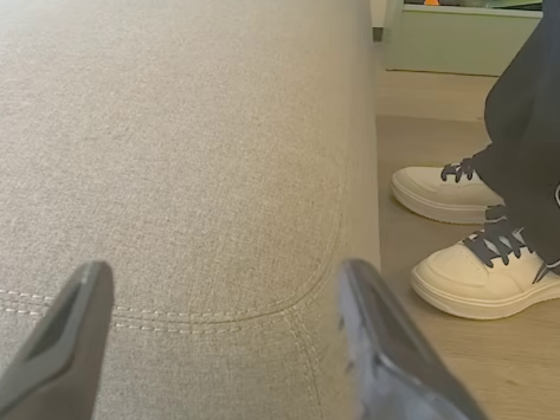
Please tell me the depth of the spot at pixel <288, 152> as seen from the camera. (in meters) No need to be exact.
0.41 meters, roughly.
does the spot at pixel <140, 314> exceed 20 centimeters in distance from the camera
yes
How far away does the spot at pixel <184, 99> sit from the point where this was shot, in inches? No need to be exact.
18 inches or so.
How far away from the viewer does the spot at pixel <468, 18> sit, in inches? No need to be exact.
It's about 63 inches away.
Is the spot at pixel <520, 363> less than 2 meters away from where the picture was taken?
yes
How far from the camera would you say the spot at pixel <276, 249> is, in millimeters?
The camera is 339 millimeters from the spot at pixel <276, 249>.
